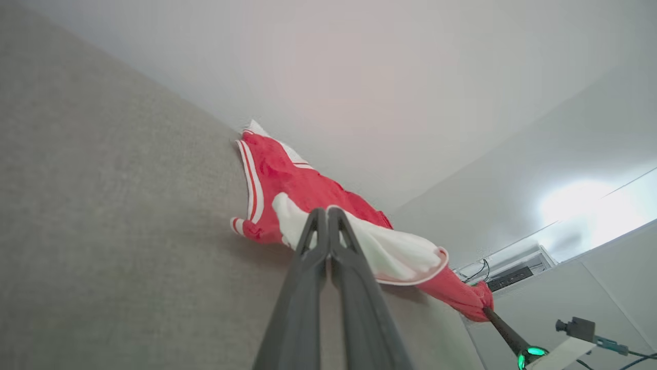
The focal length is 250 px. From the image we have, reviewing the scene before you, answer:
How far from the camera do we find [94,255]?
148 millimetres

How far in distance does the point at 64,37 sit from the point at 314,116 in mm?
367

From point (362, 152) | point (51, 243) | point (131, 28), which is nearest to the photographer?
point (51, 243)

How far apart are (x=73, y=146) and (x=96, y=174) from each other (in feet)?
0.09

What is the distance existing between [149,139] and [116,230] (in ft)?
0.33

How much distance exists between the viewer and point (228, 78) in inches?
17.21

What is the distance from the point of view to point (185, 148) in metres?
0.26

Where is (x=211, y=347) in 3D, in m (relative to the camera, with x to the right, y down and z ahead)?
(-0.075, 0.111, 0.162)

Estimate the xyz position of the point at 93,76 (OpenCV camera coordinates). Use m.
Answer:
(-0.223, -0.095, 0.233)

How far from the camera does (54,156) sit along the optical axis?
165mm

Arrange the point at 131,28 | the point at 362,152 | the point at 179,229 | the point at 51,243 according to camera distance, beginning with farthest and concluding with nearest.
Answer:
the point at 362,152 > the point at 131,28 > the point at 179,229 > the point at 51,243

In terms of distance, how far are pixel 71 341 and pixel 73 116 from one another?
0.545 feet

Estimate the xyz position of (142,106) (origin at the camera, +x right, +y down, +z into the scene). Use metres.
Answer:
(-0.187, -0.072, 0.253)

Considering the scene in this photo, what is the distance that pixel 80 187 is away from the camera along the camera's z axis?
16.5 centimetres

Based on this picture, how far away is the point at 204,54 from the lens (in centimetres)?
40.5

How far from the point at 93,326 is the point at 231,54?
40.0cm

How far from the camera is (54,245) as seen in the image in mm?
137

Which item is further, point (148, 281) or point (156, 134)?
point (156, 134)

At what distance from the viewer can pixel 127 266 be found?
157 mm

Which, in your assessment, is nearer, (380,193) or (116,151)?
(116,151)

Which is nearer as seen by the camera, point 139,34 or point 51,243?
point 51,243

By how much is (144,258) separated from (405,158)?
1.895 ft

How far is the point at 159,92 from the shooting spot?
0.28 m
